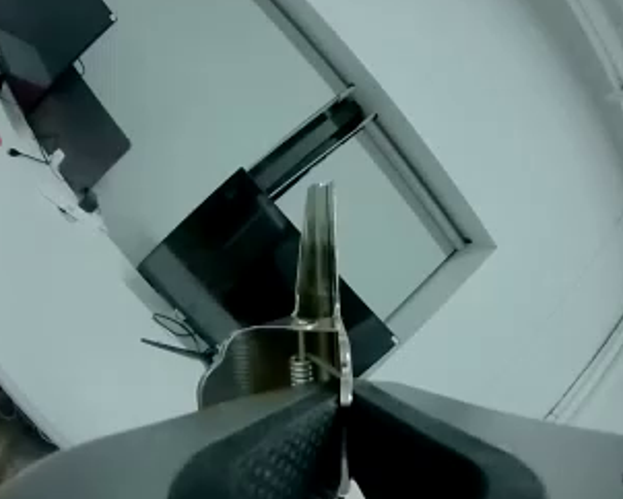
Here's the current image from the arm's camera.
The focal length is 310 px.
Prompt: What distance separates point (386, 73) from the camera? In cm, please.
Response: The camera is 99 cm from point (386, 73).

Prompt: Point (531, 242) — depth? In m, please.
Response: Its depth is about 1.16 m.

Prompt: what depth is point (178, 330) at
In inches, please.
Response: 34 in from the camera.

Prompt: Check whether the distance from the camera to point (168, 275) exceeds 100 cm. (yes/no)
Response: No

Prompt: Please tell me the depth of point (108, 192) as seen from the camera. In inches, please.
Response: Its depth is about 41 in.

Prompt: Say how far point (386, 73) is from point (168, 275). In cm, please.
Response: Around 96 cm.

